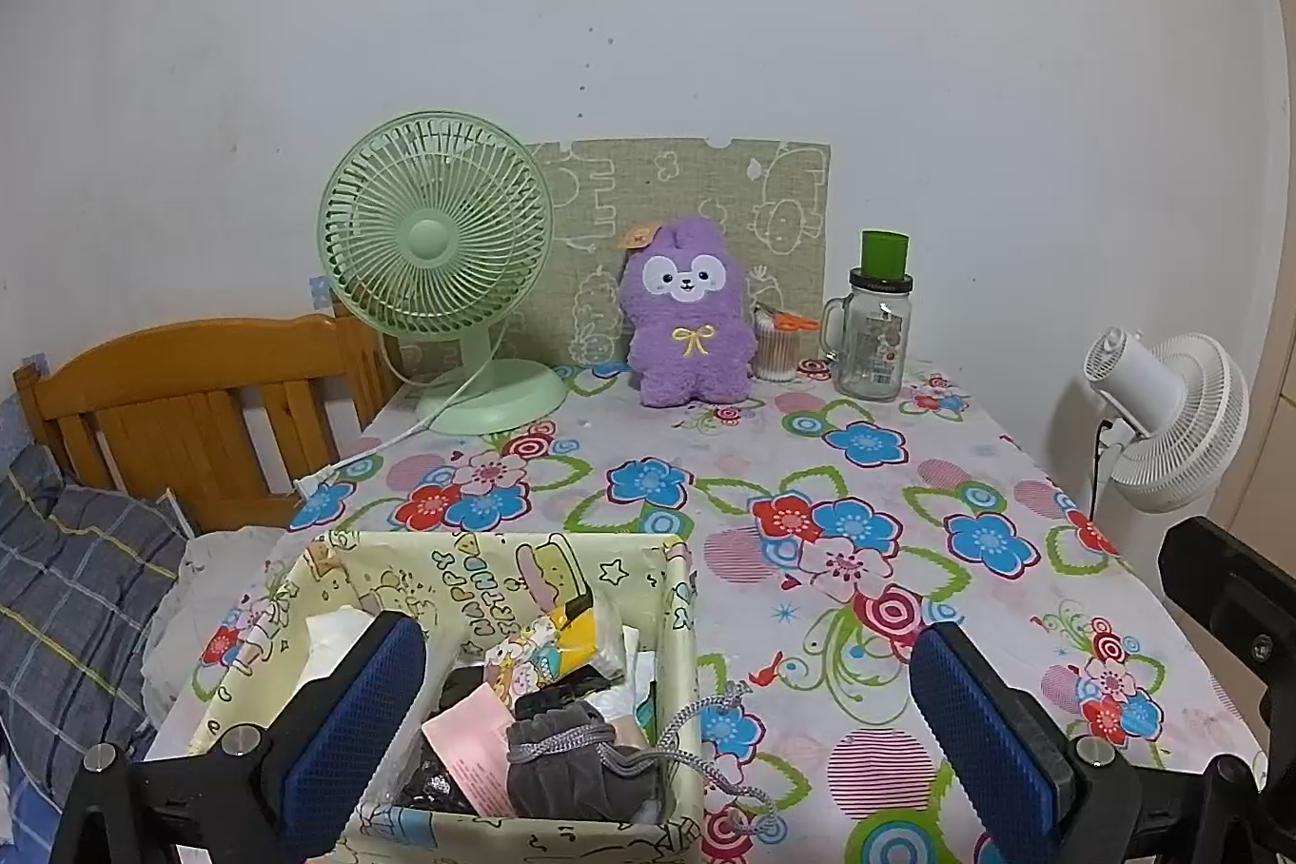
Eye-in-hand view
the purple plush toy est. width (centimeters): 12.3
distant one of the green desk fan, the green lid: green lid
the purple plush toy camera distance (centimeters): 61.5
